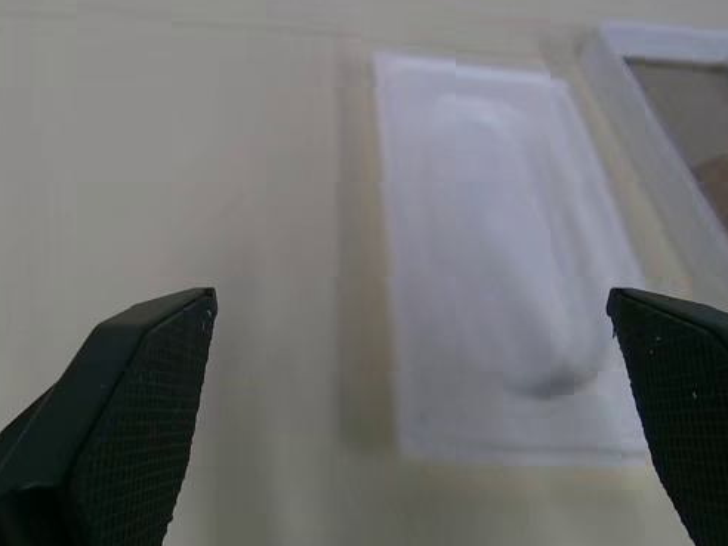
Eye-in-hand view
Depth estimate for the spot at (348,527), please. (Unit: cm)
13.9 cm
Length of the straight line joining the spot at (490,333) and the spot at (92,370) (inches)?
5.0 in
